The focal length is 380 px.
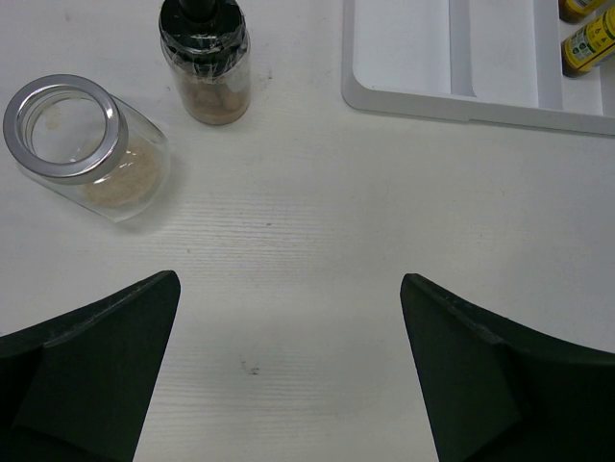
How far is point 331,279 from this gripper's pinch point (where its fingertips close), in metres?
0.199

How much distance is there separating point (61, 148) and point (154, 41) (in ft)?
0.582

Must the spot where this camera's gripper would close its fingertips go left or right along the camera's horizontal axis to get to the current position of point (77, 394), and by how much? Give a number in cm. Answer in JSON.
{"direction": "left", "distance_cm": 4.7}

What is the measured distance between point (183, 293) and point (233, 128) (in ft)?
0.515

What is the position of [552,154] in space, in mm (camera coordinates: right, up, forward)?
(268, 89, 399)

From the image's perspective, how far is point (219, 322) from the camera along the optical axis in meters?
0.326

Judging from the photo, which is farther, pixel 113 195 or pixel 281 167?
pixel 281 167

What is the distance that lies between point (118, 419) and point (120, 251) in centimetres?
24.5

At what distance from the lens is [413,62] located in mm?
386

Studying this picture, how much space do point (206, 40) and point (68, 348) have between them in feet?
0.723

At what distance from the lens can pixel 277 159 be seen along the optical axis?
353mm

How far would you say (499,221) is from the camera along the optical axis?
1.243ft

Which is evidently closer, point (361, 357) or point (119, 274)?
point (119, 274)

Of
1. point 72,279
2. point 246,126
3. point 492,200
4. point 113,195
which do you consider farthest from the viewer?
point 492,200

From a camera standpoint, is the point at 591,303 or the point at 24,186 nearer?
the point at 24,186

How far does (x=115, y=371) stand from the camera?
0.335ft

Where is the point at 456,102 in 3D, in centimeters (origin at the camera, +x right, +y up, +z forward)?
(14.5, 12.7, 35.2)

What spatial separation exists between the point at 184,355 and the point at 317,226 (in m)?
0.162

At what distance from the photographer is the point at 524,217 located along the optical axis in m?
0.384

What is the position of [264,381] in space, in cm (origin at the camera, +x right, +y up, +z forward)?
(-3.3, -12.5, 32.4)

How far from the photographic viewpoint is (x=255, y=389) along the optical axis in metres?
0.322

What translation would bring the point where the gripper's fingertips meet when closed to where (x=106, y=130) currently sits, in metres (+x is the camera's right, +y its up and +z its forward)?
(-0.117, 0.083, 0.082)

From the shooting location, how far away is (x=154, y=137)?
286 mm

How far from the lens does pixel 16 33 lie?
0.332m

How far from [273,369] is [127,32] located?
33.7cm

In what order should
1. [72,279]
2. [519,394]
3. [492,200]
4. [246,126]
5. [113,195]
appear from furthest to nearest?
[492,200]
[246,126]
[72,279]
[113,195]
[519,394]

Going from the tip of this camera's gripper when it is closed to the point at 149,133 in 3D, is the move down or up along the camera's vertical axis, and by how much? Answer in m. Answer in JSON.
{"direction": "up", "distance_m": 0.094}
